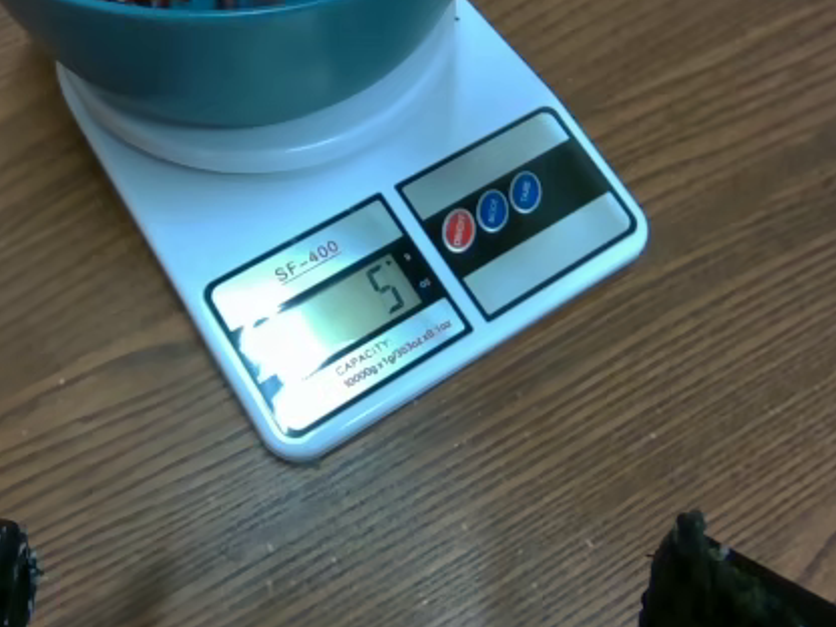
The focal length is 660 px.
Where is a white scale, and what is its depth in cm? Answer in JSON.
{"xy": [378, 230], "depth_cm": 21.4}
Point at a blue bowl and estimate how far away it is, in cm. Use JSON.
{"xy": [250, 67], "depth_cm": 16.0}
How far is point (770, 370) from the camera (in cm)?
22.3
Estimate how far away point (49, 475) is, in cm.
20.2
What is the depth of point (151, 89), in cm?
17.2
